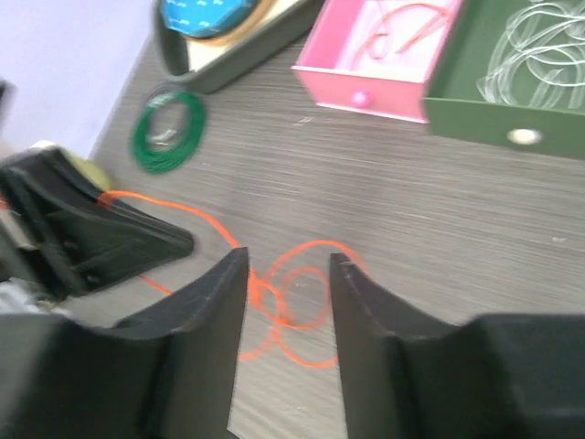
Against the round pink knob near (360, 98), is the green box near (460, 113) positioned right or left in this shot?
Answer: right
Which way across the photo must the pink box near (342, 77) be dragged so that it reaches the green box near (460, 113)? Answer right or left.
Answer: right
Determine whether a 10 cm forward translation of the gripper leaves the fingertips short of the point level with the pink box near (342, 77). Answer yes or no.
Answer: yes
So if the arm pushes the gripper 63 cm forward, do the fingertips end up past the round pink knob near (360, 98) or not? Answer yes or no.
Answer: yes
